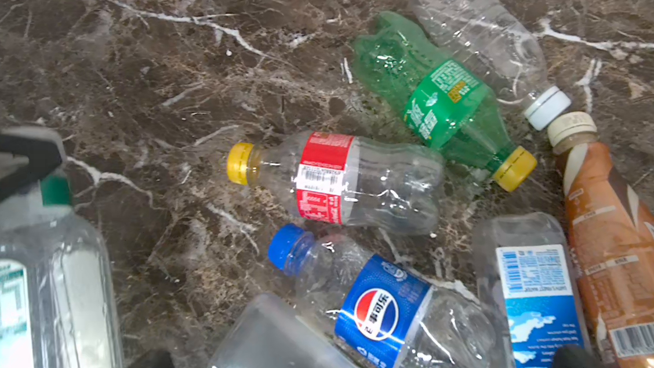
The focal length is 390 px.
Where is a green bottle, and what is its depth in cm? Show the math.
Pixel: (446, 104)
Edges: (366, 36), (527, 176)
Apparent size = √((527 - 366)² + (176 - 36)²) = 213 px
Physical size ≈ 15.3 cm
Distance = focal length · physical size / apparent size = 390 · 15.3 / 213 = 28.0 cm
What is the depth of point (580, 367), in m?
0.082
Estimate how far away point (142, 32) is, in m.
0.397
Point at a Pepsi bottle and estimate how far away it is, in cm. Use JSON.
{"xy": [423, 334], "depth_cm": 22.5}
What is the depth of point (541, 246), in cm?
24.3
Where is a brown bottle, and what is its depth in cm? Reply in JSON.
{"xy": [647, 324], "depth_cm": 21.5}
